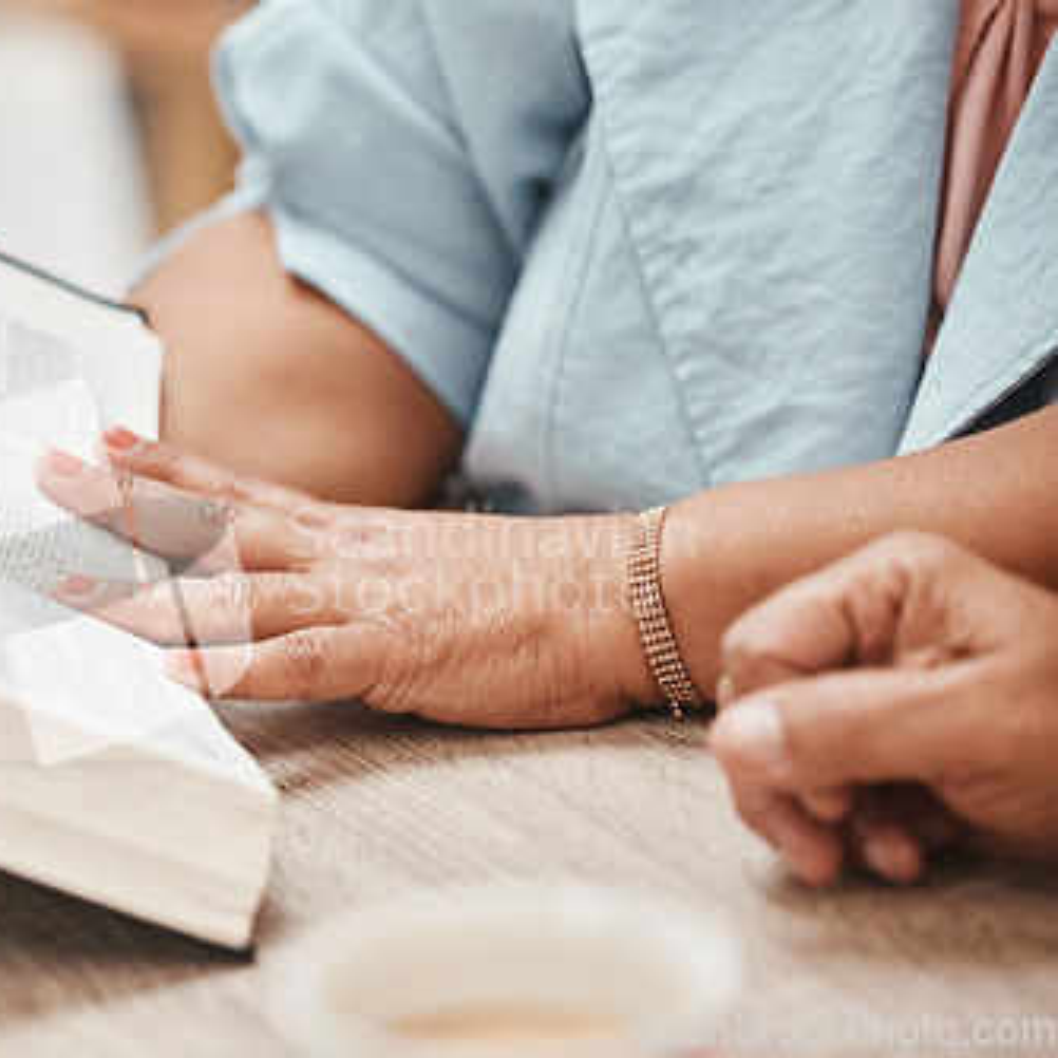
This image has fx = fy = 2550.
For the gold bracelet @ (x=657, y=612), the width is 0.9 centimetres.
